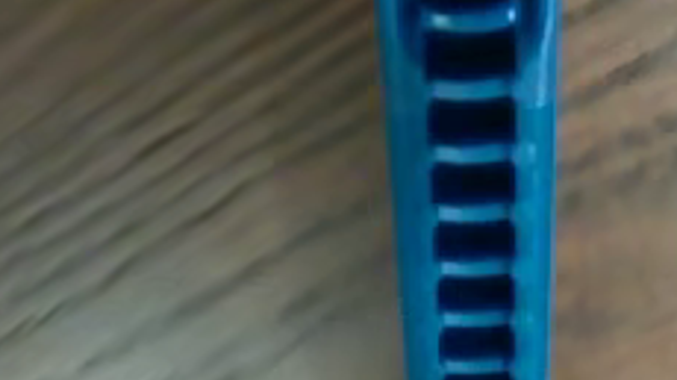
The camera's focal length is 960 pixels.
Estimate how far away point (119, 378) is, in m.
0.09
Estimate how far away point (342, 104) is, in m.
0.08
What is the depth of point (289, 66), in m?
0.07
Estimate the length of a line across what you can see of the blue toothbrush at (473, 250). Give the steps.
Real span: about 1.2 cm
Edge pixels: (398, 250), (551, 250)
Span in the image = 551 - 398 = 153 px
